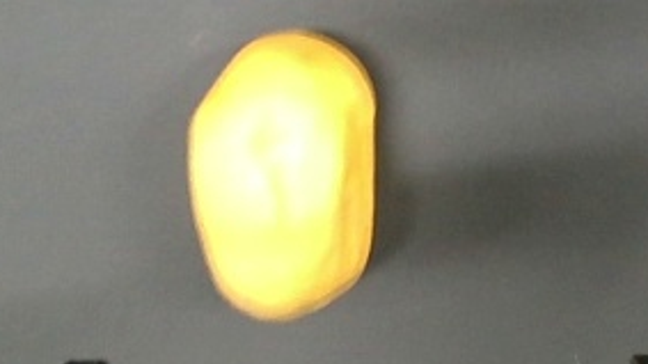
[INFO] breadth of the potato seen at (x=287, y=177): 59 mm.
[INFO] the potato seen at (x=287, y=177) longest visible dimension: 93 mm.
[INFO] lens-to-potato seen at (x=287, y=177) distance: 269 mm.
